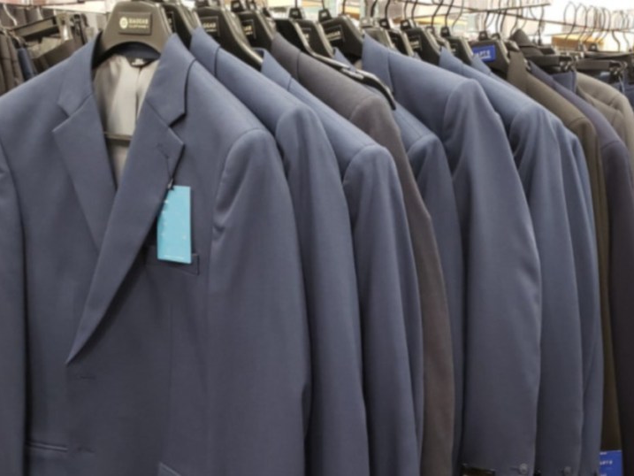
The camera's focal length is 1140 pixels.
Prompt: distance camera the suit jacket lapel at [138, 186]
(Unit: feet) A rough figure will do.
Response: 5 ft.

Prompt: Camera-to-suit jacket sleeve at [496, 287] range (feet)? A rough figure will do.
Response: 6 ft.

Prompt: Determine whether the blue price tag at [175, 226] is located at a distance greater than 10 ft from the camera. (Y/N)
Response: N.

Prompt: Depth estimate for the spot at pixel [100, 221], please. (Unit: feet) A rough figure will do.
Response: 5 ft.

Prompt: Give me the range from the camera to the spot at pixel [106, 398]. (Unit: feet) A rough figure will do.
Response: 6 ft.

Prompt: i need the depth for the spot at pixel [462, 110]
(Unit: feet) A rough figure will do.
Response: 6 ft.

